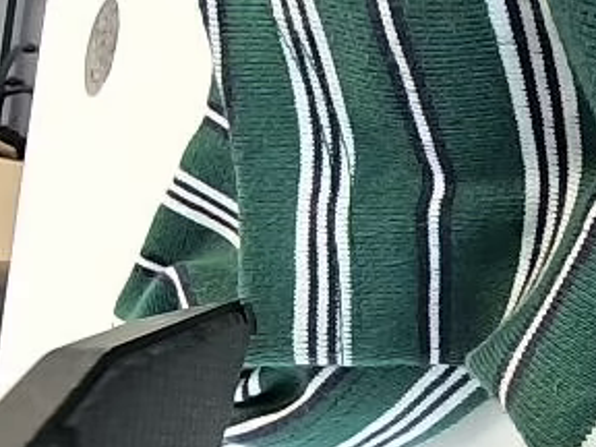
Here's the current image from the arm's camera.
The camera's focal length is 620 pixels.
Please report the distance between the lens and point (400, 247). Answer in a sentence.
I'd estimate 4.4in.
closer to camera: point (106, 87) or point (537, 23)? Answer in a sentence.
The nearer one is point (537, 23).
In this picture, how far from the camera is point (359, 330)? Answer in a sentence.
The depth is 4.5in.
